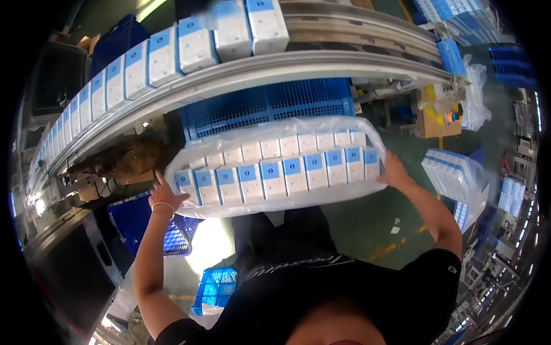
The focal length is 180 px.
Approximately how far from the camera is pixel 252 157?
58.6 cm

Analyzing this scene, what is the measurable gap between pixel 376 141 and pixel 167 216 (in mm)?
638

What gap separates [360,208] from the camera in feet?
5.30

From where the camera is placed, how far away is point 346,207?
162.9cm

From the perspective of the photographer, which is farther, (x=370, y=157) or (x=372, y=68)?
(x=370, y=157)

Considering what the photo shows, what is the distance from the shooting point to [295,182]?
52.6 centimetres

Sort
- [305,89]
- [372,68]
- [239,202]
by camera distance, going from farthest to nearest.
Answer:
1. [305,89]
2. [239,202]
3. [372,68]

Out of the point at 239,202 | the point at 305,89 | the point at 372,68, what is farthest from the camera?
the point at 305,89

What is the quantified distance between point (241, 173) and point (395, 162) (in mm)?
476

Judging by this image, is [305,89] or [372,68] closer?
[372,68]

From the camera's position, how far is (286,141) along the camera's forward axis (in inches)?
23.15

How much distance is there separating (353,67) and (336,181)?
13.46 inches

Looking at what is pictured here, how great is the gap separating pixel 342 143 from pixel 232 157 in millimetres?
391

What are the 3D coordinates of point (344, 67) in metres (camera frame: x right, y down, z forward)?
(0.152, -0.260, 0.355)

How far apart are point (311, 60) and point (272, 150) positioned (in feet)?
1.06

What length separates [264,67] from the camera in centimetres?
33.3

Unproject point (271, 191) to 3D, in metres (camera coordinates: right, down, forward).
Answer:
(-0.029, 0.052, 0.525)

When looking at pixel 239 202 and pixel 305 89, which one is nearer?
pixel 239 202

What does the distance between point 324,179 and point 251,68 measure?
374 mm

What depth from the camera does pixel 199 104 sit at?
67.2 cm

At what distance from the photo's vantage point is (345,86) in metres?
0.72

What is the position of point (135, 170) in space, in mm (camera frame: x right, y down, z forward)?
(-827, -18, 745)

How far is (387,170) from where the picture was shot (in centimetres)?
47.5
